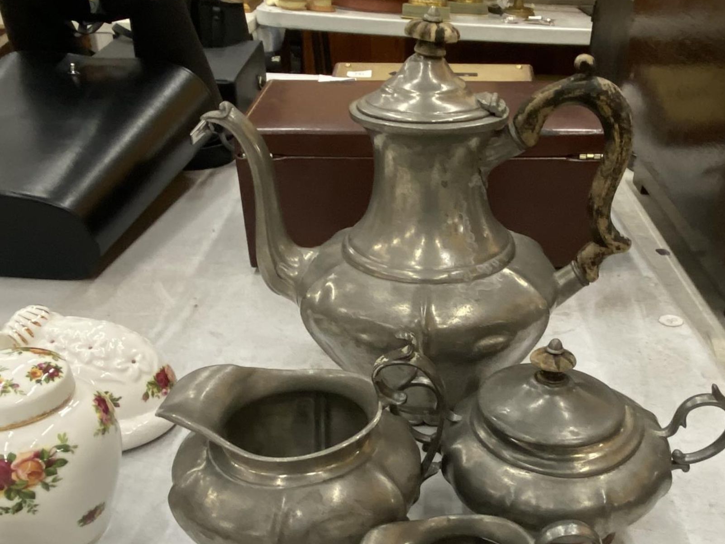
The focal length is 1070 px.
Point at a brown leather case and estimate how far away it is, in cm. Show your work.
Position in the image: (348, 170)
Opposite edges: (239, 159), (591, 183)
Span in the image = sqrt((591 - 239)^2 + (183 - 159)^2) = 353 px
Physical span ≈ 31.3 cm
Distance = focal length * physical span / span in the image = 1070 * 31.3 / 353 = 94.9 cm
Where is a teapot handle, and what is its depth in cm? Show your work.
Position in the image: (605, 175)
Opposite edges: (577, 58), (594, 279)
Span in the image = sqrt((594 - 577)^2 + (279 - 58)^2) = 222 px
Physical span ≈ 14.2 cm
Distance = focal length * physical span / span in the image = 1070 * 14.2 / 222 = 68.4 cm
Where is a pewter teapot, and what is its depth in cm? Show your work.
Position in the image: (439, 223)
Opposite edges: (307, 324), (612, 84)
Span in the image = sqrt((612 - 307)^2 + (324 - 84)^2) = 388 px
Physical span ≈ 25.3 cm
Distance = focal length * physical span / span in the image = 1070 * 25.3 / 388 = 69.8 cm
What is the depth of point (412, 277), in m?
0.69
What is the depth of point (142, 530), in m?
0.70
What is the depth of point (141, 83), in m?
1.11
